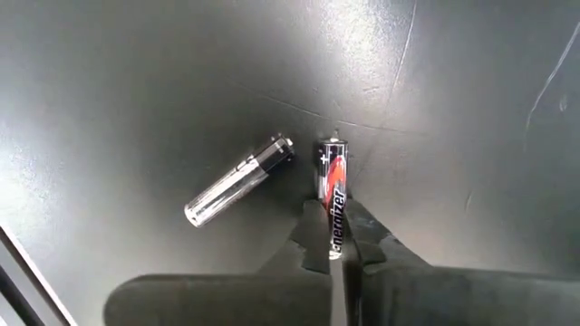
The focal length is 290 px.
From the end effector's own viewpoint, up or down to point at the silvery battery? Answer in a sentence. The gripper should go up.
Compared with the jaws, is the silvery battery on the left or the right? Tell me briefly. The silvery battery? left.
